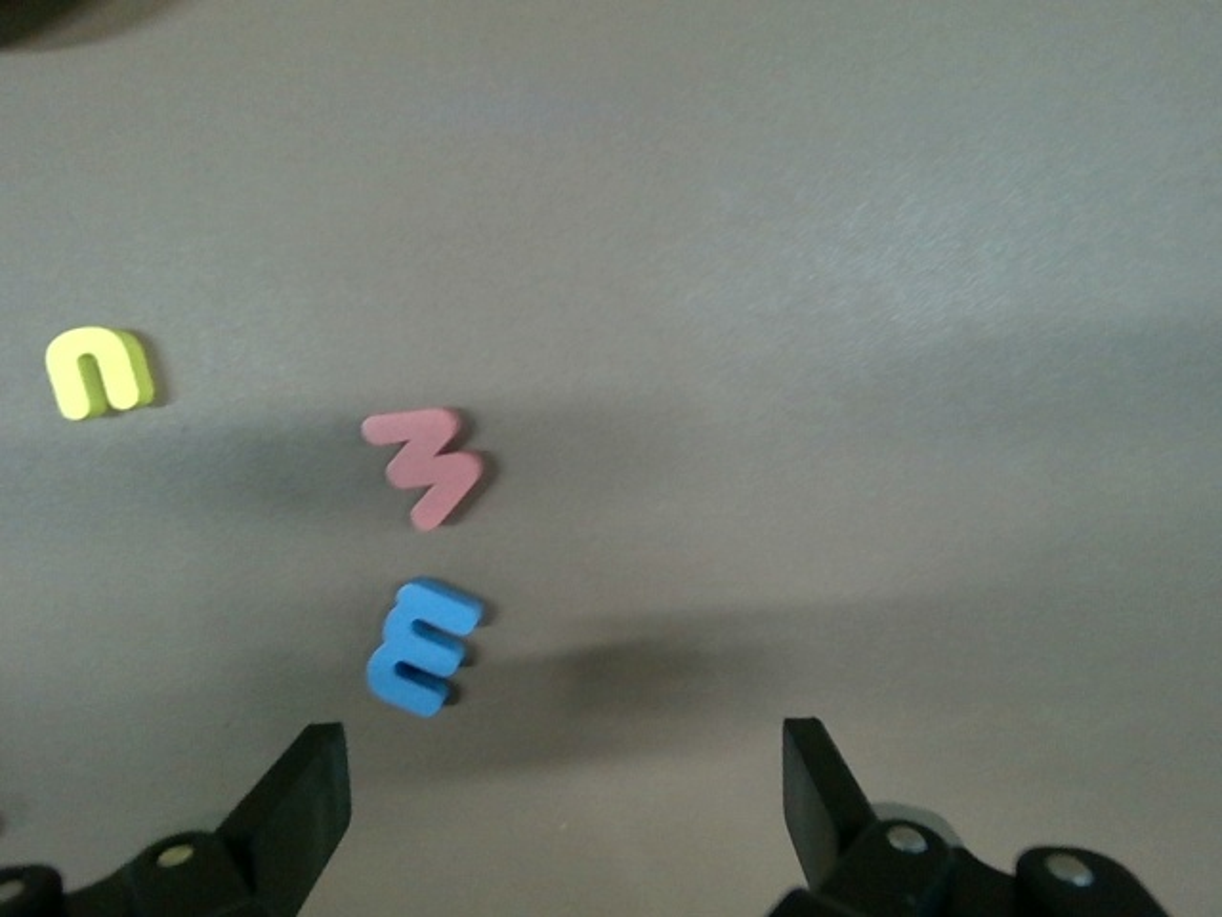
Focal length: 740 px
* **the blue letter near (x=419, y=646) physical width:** 25 mm
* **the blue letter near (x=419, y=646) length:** 39 mm
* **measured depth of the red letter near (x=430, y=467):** 207 mm
